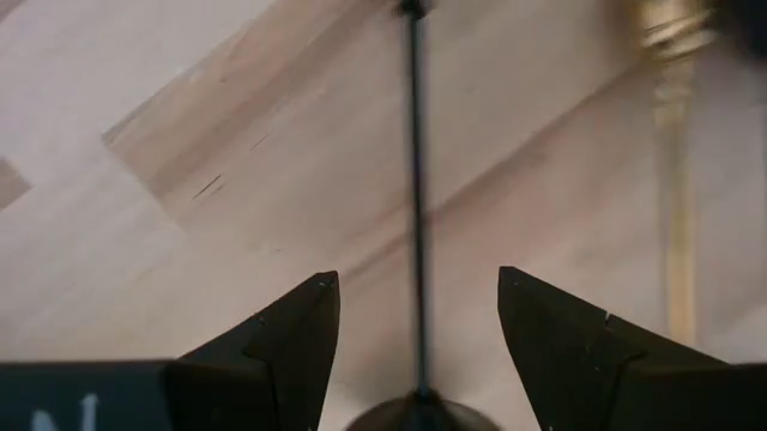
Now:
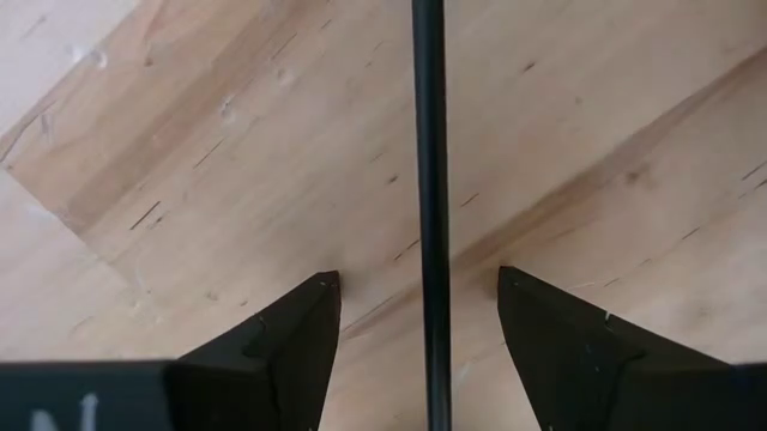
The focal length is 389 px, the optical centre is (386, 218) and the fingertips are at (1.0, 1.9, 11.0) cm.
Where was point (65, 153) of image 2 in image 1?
[155, 139]
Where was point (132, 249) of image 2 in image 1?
[196, 209]
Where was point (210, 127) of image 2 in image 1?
[261, 124]
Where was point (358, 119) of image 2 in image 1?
[364, 119]
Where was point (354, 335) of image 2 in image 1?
[356, 275]
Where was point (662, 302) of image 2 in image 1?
[560, 248]
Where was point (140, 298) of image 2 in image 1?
[196, 248]
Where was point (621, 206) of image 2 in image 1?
[528, 183]
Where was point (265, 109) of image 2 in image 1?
[300, 113]
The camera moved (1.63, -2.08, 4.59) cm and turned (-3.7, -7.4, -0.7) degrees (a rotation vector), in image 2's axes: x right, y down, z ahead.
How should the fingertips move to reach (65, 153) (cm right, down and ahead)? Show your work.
Match in image 1: (155, 139)
Lens distortion: small
Corrected for the turn = (155, 139) rotated by (3.7, 7.4, 0.7) degrees = (217, 116)
Parallax in x = 217 - 65 = 152 px
Pixels from centre = 217 - 386 = -169 px
Depth = (focal length · move right - pixels from centre · move ahead) / parallax = (389 · 1.63 - (-169) · 4.59) / 152 = (634.07 - (-775.71)) / 152 = 1409.78 / 152 = 9.3 cm
Right of the camera ≈ -7.8 cm
Down from the camera ≈ -1.6 cm
From the fingertips = (right, down, depth) - fingertips = (-7.8, -1.6, 9.3) - (1.0, 1.9, 11.0) = (-8.8, -3.5, -1.7) cm
Between the fingers? no
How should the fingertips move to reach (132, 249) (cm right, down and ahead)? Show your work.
Match in image 1: (196, 209)
Lens distortion: small
Corrected for the turn = (196, 209) rotated by (3.7, 7.4, 0.7) degrees = (255, 183)
Parallax in x = 255 - 132 = 123 px
Pixels from centre = 255 - 386 = -131 px
Depth = (focal length · move right - pixels from centre · move ahead) / parallax = (389 · 1.63 - (-131) · 4.59) / 123 = (634.07 - (-601.29)) / 123 = 1235.36 / 123 = 10.0 cm
Right of the camera = (x - centre x) · depth / focal length = (132 - 386) · 10.0 / 389 = -6.5 cm
Down from the camera = (y - centre y) · depth / focal length = (249 - 218) · 10.0 / 389 = 0.8 cm
From the fingertips = (right, down, depth) - fingertips = (-6.5, 0.8, 10.0) - (1.0, 1.9, 11.0) = (-7.5, -1.1, -1.0) cm
Between the fingers? no
